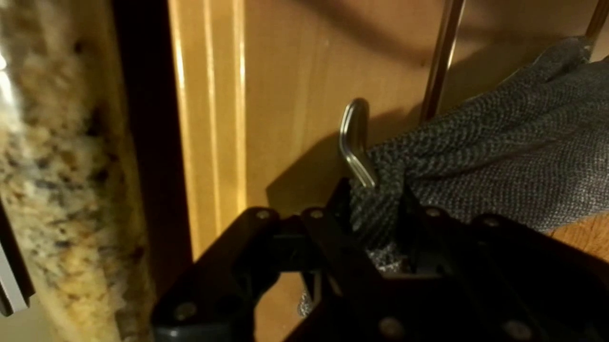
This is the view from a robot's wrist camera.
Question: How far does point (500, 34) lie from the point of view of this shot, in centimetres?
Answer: Around 25.4 cm.

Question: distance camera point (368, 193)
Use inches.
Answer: Its depth is about 6.0 in.

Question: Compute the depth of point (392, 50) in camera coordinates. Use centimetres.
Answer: That's 17.3 cm.

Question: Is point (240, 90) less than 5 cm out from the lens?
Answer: No

